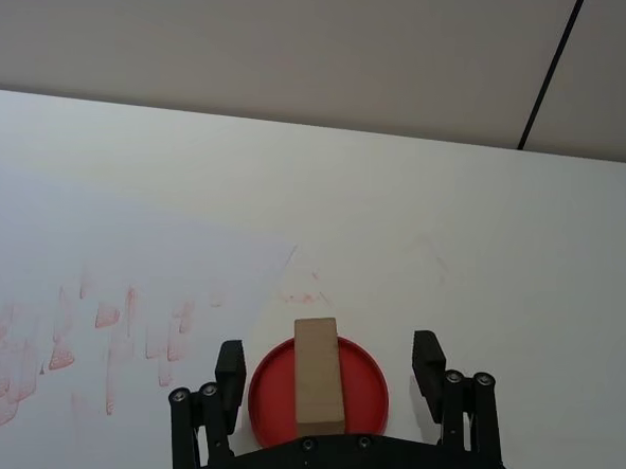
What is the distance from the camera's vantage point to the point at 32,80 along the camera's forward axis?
0.404 meters

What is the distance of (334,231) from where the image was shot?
0.286m

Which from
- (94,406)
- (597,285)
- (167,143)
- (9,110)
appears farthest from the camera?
(9,110)

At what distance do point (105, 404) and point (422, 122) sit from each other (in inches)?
12.01

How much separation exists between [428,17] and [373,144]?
10.1 cm

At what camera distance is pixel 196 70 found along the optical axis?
1.187ft

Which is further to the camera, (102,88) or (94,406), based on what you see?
(102,88)

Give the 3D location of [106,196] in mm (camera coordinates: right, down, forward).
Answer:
(-152, -28, 307)

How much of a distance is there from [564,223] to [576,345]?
3.96 inches

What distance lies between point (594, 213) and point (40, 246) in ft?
1.257

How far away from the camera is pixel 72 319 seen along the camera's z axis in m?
0.233

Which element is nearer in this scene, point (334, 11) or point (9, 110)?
point (334, 11)

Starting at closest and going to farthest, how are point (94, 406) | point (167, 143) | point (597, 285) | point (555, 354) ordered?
point (94, 406), point (555, 354), point (597, 285), point (167, 143)

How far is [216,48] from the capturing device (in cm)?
34.4

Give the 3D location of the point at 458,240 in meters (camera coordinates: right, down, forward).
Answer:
(0.098, 0.004, 0.281)

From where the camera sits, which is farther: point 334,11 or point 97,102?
point 97,102

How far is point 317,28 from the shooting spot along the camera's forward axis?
12.43 inches

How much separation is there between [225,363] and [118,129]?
28.2 centimetres

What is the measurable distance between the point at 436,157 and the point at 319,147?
97 millimetres

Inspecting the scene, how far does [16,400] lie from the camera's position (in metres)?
0.200

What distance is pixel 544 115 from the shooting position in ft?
1.078

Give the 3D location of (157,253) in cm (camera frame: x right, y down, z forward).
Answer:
(-10.1, 1.2, 27.1)

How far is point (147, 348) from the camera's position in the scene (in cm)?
22.2
